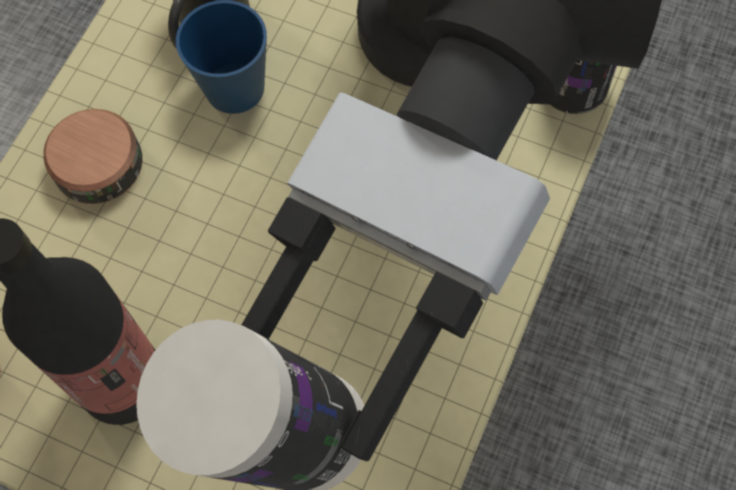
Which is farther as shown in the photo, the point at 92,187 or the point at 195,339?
the point at 92,187

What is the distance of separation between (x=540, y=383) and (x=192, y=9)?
850 mm

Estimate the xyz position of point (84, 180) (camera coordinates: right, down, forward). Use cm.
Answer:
(-25.3, -5.8, 93.1)

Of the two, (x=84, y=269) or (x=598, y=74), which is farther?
(x=598, y=74)

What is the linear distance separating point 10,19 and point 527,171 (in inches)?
48.98

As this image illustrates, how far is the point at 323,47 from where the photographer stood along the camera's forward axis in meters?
1.022

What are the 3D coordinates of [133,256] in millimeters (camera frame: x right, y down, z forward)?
(-212, 11, 939)

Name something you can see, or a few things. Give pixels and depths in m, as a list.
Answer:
- can (93, 156): 0.941 m
- cup (225, 50): 0.996 m

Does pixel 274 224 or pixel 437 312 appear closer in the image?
pixel 437 312

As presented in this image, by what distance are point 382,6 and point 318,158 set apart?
478 mm

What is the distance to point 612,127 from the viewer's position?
5.718 ft

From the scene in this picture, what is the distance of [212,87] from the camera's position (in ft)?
3.080

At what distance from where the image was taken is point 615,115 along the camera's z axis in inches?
68.95

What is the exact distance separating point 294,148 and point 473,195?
0.472 metres

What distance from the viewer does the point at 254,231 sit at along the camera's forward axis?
94.5cm

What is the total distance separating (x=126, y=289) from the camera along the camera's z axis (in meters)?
0.926

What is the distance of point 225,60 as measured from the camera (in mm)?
1007

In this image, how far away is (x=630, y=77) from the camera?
1780mm
